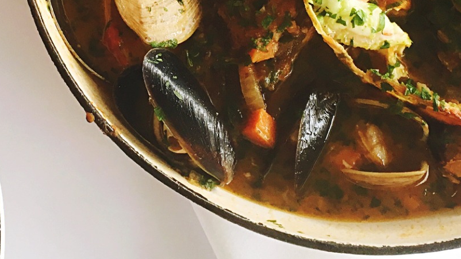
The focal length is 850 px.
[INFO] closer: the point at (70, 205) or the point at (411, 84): The point at (411, 84)
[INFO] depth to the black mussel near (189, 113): 374 millimeters
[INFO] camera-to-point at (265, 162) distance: 407 millimeters
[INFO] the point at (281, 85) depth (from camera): 408 millimeters
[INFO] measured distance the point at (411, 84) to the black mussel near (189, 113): 105 millimeters
